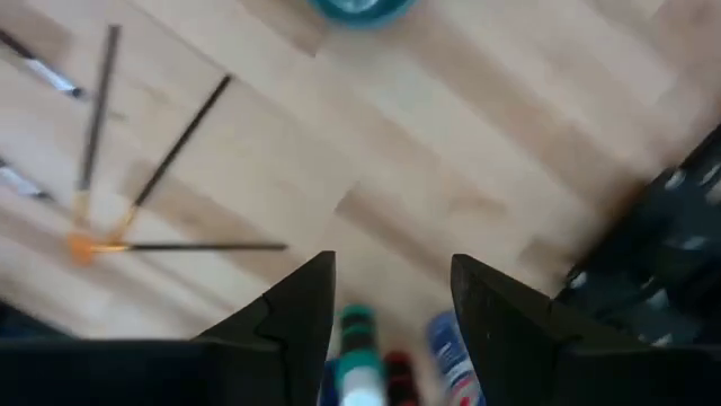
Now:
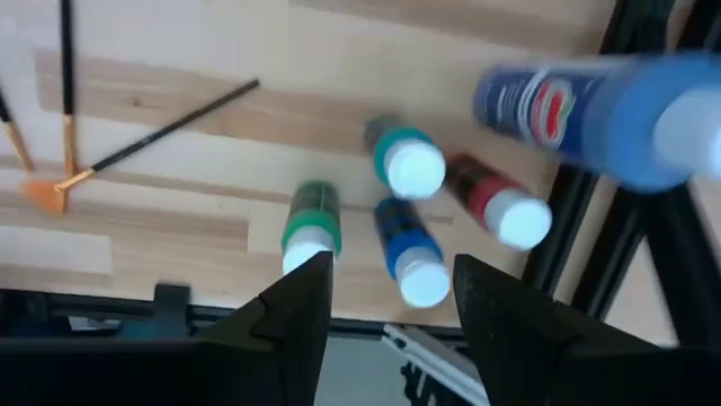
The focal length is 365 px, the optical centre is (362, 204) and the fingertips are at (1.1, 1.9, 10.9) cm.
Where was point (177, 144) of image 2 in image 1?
[205, 260]
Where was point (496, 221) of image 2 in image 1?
out of view
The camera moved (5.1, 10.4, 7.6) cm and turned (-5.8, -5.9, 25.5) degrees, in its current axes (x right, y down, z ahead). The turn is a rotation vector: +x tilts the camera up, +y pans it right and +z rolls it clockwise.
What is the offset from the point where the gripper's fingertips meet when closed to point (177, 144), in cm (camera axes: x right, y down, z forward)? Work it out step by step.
Same point in image 1: (205, 260)
Lens distortion: small
Corrected for the turn = (205, 260) rotated by (5.8, 5.9, -25.5) degrees = (278, 273)
Shift in y = 273 - 144 = 129 px
Pixels from centre = 273 - 204 = 69 px
Depth = (focal length × move down - pixels from centre × move ahead) / shift = (365 × 10.4 - 69 × 7.6) / 129 = (3796 - 524.4) / 129 = 3271.6 / 129 = 25.4 cm
Right of the camera = (x - centre x) × depth / focal length = (177 - 362) × 25.4 / 365 = -12.9 cm
Down from the camera = (y - centre y) × depth / focal length = (144 - 204) × 25.4 / 365 = -4.2 cm
Offset = (right, down, depth) - fingertips = (-12.9, -4.2, 25.4) - (1.1, 1.9, 10.9) = (-14.0, -6.1, 14.5) cm
Would closing now pinch that exact spot? no
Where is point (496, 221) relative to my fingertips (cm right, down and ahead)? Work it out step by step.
Same point in image 1: out of view, so can't triangulate
Estimated depth ≈ 18.7 cm
Right of the camera = (x - centre x) × depth / focal length = (496 - 362) × 18.7 / 365 = 6.9 cm
Down from the camera = (y - centre y) × depth / focal length = (221 - 204) × 18.7 / 365 = 0.9 cm
Offset = (right, down, depth) - fingertips = (6.9, 0.9, 18.7) - (1.1, 1.9, 10.9) = (5.8, -1.0, 7.8) cm
Would closing now pinch that exact spot? no
